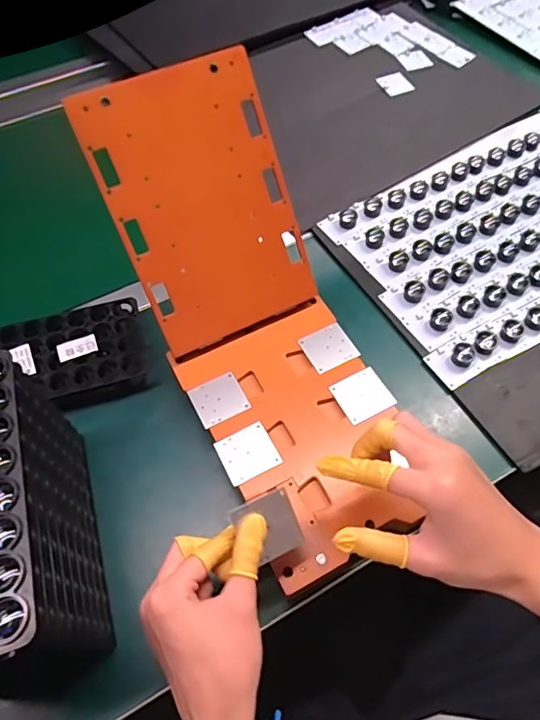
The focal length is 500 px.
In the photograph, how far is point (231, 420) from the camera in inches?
18.06

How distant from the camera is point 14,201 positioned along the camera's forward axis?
831 mm

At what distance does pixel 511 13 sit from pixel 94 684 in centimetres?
106.4

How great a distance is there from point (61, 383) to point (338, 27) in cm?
71.5

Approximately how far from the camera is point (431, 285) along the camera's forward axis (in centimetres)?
55.0

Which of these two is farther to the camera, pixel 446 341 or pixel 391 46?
pixel 391 46

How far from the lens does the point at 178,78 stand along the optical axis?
16.39 inches

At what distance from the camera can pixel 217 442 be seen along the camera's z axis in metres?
0.45

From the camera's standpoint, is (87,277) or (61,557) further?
(87,277)

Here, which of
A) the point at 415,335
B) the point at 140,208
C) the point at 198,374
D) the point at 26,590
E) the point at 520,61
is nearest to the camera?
the point at 26,590

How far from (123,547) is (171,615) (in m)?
0.14

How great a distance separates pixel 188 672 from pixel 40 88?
862 millimetres

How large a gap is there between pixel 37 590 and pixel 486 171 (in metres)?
0.67

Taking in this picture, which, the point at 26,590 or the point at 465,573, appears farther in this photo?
the point at 465,573

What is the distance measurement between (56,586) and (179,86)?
1.280 ft

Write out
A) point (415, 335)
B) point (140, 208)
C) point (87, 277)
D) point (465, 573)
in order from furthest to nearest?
point (87, 277) → point (415, 335) → point (140, 208) → point (465, 573)

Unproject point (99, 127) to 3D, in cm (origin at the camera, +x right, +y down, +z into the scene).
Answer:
(-13.7, -18.7, 40.3)

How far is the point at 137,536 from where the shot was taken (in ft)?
1.48

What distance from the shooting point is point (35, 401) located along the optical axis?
0.40 m

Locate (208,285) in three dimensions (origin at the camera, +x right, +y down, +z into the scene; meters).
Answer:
(-0.058, -0.071, 0.474)

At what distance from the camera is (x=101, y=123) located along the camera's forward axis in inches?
15.87

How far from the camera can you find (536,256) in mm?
573

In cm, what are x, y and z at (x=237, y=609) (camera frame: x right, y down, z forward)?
(-2.1, 16.3, 32.8)
